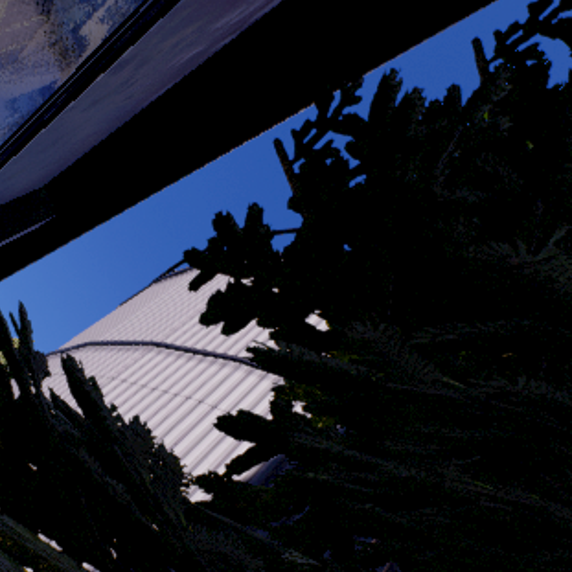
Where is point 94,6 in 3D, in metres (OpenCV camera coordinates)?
(-1.24, -1.73, 3.76)

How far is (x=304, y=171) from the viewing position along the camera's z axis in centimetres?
263

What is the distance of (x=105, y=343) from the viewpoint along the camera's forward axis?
338 inches

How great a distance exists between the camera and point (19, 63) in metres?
3.88

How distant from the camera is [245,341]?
768 cm

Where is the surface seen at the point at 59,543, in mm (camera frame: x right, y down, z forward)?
(-897, 1020, 2091)

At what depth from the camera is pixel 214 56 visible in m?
6.89

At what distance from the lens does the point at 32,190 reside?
9.16 m

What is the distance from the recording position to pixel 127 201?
857 cm

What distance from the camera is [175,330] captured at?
8.30 metres

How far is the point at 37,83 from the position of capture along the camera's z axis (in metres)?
4.53
